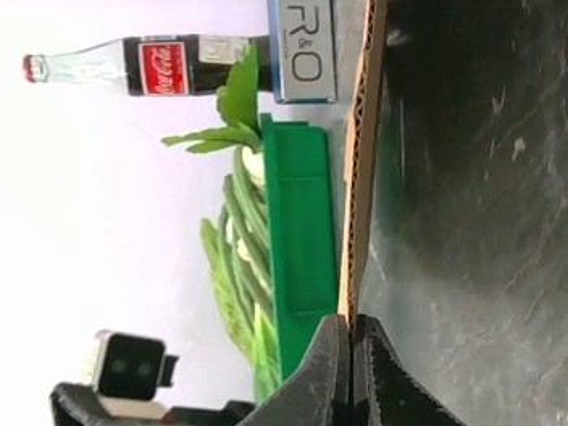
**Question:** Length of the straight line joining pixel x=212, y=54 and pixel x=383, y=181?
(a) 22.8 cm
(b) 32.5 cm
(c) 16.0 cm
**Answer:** (b)

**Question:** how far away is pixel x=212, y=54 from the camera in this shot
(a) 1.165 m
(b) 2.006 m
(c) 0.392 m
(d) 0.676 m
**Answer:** (d)

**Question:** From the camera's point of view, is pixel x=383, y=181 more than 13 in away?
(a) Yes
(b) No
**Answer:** (a)

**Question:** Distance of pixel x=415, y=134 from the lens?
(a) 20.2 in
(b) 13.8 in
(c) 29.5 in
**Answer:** (b)

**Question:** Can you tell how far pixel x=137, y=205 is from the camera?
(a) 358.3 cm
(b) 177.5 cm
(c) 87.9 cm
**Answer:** (c)

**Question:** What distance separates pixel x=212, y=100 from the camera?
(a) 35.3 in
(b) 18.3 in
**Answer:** (a)

